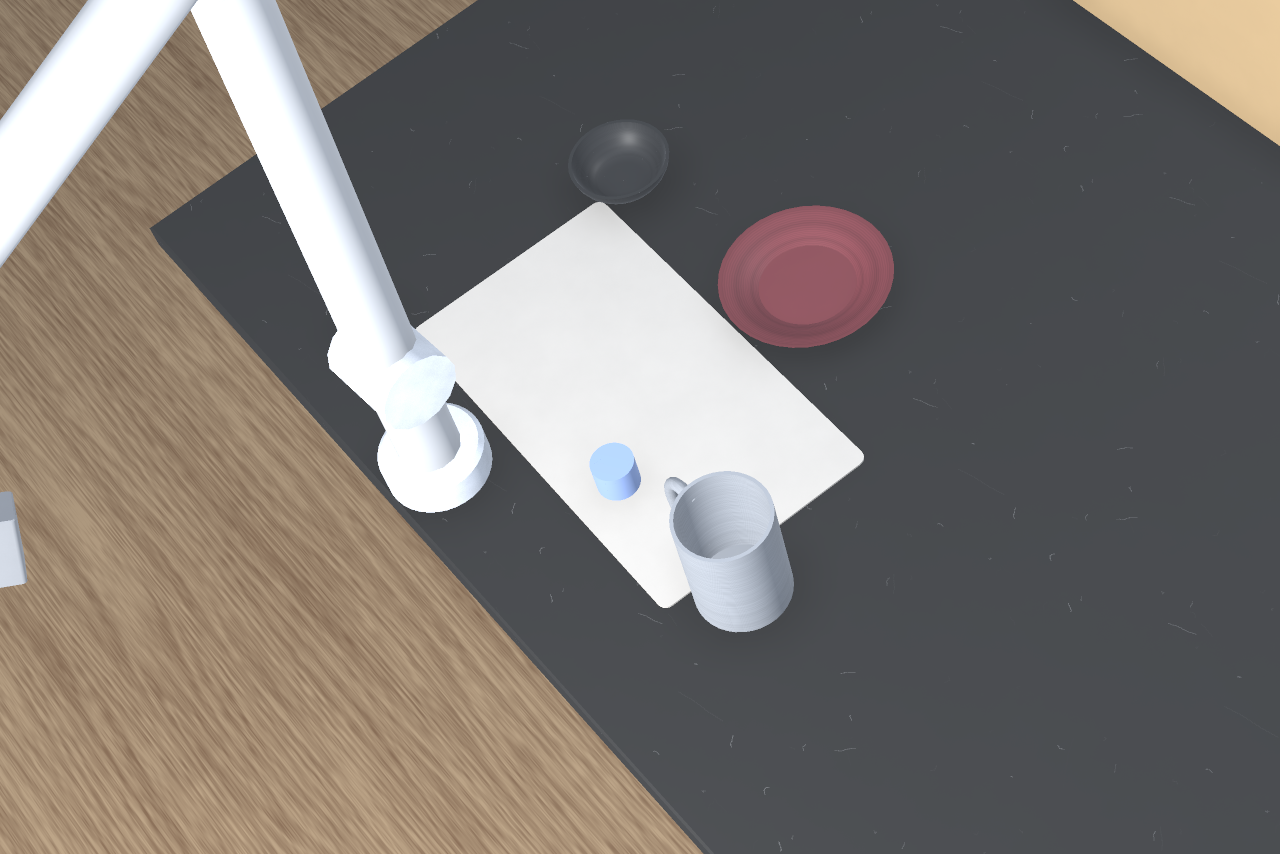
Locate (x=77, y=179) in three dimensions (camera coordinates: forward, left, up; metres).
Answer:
(3.093, 0.742, 0.327)

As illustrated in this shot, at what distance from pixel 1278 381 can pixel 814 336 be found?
0.365m

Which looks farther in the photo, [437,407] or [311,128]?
[437,407]

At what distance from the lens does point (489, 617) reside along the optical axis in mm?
2598

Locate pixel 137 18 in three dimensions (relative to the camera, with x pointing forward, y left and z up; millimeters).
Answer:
(1411, 303, 246)

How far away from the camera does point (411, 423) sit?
1793 millimetres

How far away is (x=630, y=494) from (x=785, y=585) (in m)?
0.166

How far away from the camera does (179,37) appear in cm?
320.6

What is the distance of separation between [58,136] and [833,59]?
0.856 m

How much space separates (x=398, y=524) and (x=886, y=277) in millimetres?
940

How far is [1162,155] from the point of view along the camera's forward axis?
1955mm

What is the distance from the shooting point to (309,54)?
3140 mm

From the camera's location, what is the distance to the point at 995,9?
2.079 meters

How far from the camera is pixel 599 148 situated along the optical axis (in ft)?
6.745

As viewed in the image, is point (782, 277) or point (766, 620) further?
point (782, 277)

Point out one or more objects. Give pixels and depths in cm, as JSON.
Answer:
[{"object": "bowl", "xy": [619, 161], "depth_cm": 205.6}, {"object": "plate", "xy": [805, 276], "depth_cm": 194.8}]

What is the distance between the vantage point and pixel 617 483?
184.4 cm

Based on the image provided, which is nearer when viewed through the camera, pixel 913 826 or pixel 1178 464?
pixel 913 826
